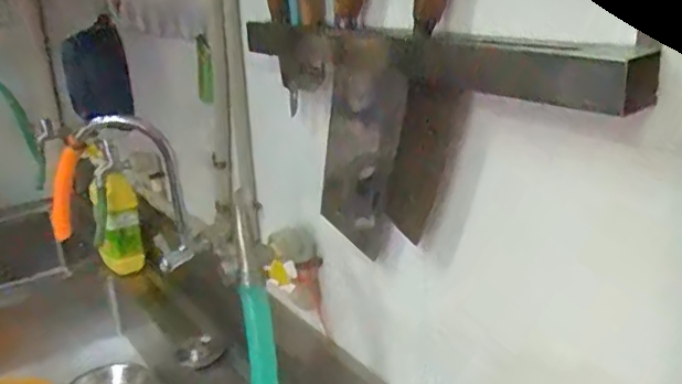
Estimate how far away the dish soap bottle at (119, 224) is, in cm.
130.7
